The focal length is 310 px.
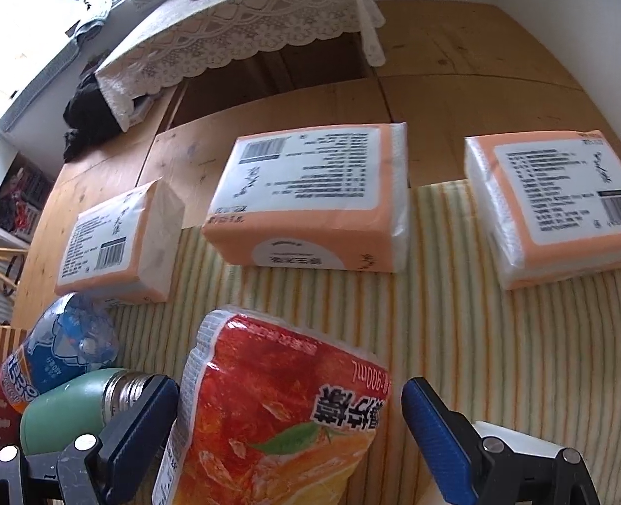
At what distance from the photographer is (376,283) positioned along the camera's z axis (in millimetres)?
179

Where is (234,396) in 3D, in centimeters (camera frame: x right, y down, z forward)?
(-2.3, 4.3, 8.3)

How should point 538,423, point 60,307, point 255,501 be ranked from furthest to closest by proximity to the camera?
point 60,307 > point 538,423 > point 255,501

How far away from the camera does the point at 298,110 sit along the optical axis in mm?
726

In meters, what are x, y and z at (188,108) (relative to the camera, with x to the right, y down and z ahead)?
(-0.446, -0.562, 1.013)

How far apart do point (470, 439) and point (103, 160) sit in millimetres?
1287

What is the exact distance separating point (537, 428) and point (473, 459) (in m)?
0.112

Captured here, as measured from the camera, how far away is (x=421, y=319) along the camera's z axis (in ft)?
0.536

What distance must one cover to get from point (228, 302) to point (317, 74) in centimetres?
93.5

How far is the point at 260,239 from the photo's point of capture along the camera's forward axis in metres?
0.166

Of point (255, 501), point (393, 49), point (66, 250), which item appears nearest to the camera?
point (255, 501)

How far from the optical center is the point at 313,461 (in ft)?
0.270

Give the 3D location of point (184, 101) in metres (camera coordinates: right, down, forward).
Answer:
(-0.463, -0.594, 1.007)

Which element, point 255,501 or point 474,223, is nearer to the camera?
point 255,501

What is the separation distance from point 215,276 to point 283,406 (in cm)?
14.1

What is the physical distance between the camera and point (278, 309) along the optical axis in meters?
0.187

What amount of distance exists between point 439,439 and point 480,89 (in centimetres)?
85.0

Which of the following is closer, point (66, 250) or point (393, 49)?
point (66, 250)

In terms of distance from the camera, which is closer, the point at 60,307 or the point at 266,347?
the point at 266,347

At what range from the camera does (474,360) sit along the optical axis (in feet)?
0.478

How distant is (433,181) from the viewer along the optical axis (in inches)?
21.46

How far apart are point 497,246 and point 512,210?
0.023 meters

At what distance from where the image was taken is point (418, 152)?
582 millimetres
